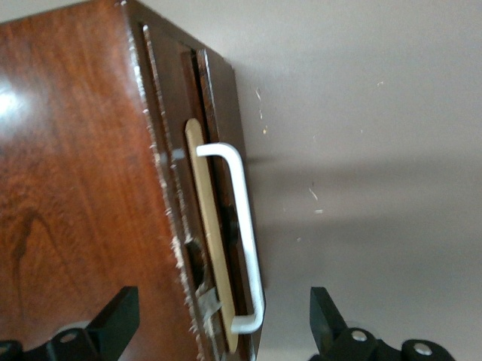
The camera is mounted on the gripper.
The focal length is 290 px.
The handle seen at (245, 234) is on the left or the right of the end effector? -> Right.
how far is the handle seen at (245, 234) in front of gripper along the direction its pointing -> About 0.066 m.
